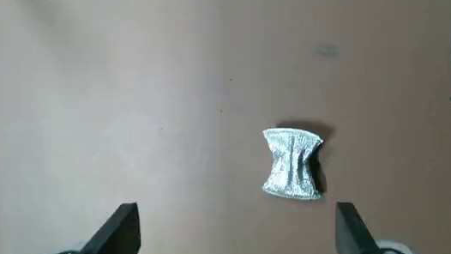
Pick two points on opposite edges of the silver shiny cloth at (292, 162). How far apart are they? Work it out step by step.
Real span ≈ 11.6 cm
Edge pixels: (291, 198), (293, 128)
Apparent span = √((293 - 291)² + (198 - 128)²) = 70 px
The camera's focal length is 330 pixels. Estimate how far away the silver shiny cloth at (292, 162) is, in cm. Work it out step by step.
Distance = focal length · real span / apparent span = 330 · 11.6 / 70 = 54.7 cm
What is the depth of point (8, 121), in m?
0.650
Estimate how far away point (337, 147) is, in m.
0.528
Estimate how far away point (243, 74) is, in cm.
54.5
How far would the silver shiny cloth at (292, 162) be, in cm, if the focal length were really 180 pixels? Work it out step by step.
Distance = focal length · real span / apparent span = 180 · 11.6 / 70 = 29.8 cm
